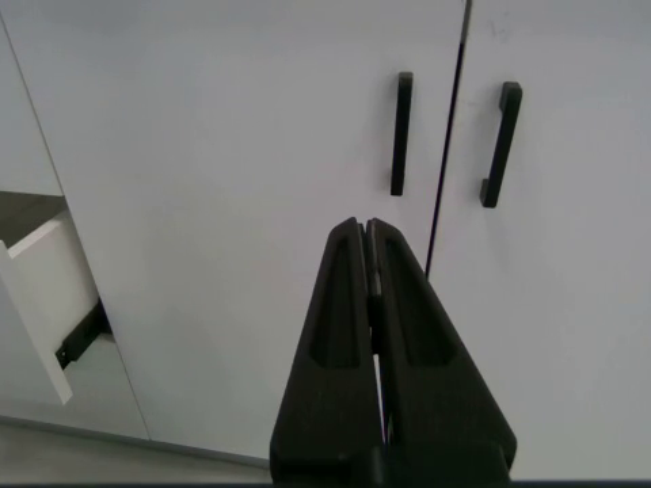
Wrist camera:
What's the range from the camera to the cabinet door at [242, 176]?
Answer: 45.1cm
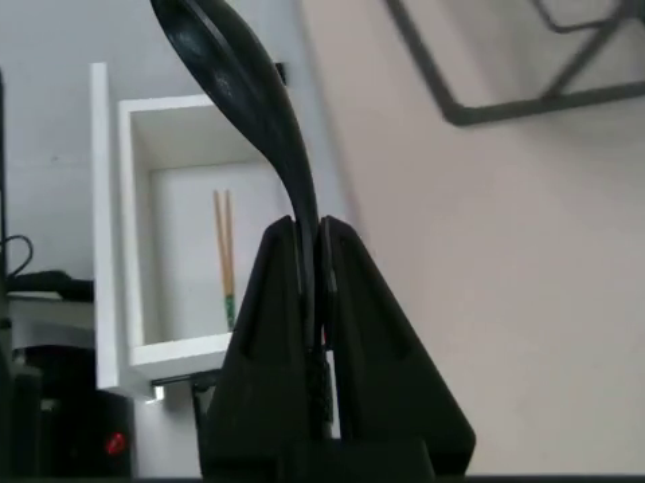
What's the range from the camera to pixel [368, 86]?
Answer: 20.7cm
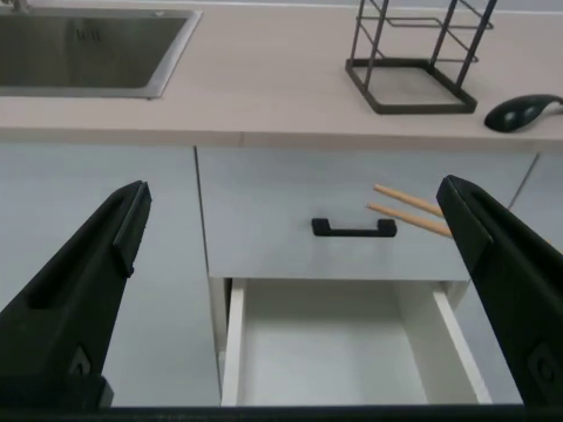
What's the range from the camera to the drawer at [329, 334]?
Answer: 66.1cm
